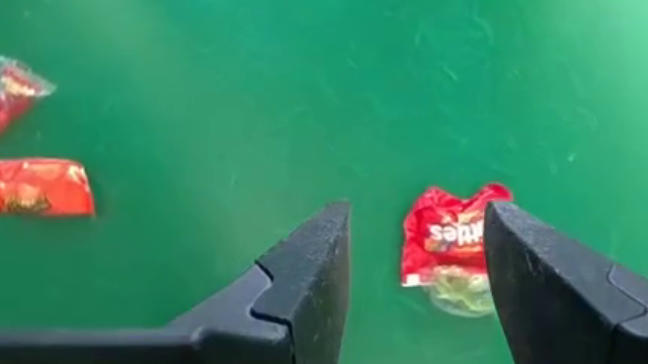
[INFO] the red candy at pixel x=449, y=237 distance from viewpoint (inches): 13
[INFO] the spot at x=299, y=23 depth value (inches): 15
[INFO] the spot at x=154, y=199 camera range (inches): 14
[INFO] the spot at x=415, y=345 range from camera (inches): 13
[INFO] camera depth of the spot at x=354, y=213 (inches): 14
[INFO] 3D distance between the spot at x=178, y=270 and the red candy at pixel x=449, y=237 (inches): 7
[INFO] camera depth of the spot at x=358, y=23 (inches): 15
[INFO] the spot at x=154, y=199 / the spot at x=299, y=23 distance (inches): 7
